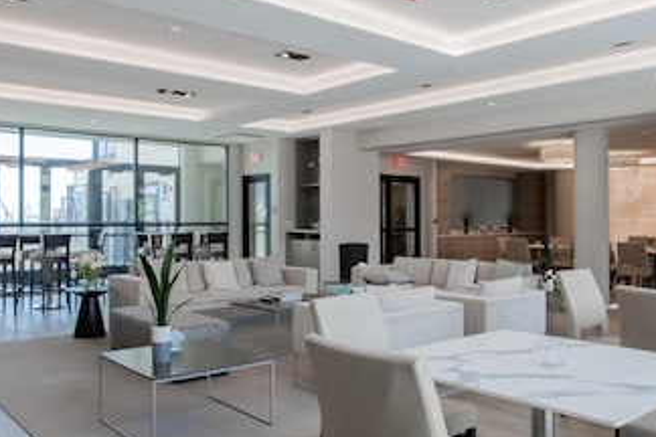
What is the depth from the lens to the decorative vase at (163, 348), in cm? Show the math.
Edges: (162, 324), (162, 366)
Actual size across the line of sight ≈ 26.3 cm
Apparent size = 366 - 324 = 42 px
Focal length ≈ 610 px
Depth = focal length · actual size / apparent size = 610 · 26.3 / 42 = 382.0 cm
